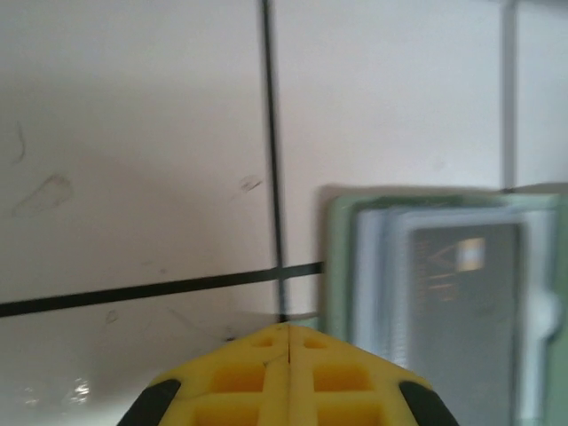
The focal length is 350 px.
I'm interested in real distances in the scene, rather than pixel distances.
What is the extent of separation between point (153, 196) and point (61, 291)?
0.04 meters

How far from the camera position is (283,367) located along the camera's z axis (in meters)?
0.07

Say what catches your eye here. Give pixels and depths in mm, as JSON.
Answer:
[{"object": "grey-green bifold card holder", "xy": [335, 267], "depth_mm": 121}]

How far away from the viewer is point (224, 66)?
106 millimetres

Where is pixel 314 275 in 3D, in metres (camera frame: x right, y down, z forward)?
(0.011, 0.021, 0.120)

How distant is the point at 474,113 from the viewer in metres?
0.14

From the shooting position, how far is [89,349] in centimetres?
10.0

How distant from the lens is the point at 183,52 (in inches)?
4.02

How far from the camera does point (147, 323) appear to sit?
10.4 cm

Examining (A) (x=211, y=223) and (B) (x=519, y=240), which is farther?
(B) (x=519, y=240)

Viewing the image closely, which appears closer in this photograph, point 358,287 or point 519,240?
point 358,287

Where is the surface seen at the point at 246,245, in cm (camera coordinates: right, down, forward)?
(-1.1, 1.0, 11.2)

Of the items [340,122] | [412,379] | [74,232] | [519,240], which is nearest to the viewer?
[412,379]

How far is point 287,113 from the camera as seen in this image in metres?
0.11

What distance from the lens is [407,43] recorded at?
0.12m

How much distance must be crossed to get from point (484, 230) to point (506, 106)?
0.167ft

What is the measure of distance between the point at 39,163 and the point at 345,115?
0.09m

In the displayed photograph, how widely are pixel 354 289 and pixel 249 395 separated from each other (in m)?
0.07
